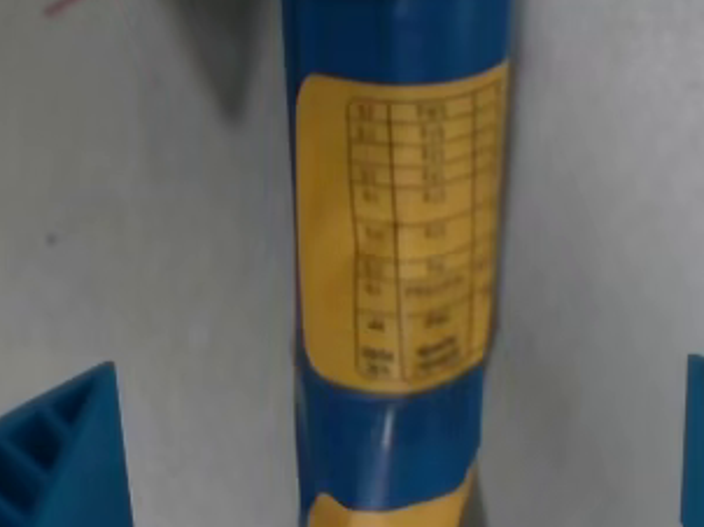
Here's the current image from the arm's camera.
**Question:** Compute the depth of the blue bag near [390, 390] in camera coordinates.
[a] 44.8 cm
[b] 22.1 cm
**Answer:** b

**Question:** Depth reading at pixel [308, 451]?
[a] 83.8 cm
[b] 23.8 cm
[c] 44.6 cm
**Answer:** b

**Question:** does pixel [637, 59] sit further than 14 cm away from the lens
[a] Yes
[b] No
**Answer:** a

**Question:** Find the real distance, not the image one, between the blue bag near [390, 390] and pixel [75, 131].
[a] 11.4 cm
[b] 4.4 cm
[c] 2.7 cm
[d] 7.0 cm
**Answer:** d

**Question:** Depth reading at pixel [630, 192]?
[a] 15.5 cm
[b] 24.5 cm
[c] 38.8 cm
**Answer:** b

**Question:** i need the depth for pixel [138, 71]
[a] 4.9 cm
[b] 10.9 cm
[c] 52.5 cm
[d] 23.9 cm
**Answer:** d

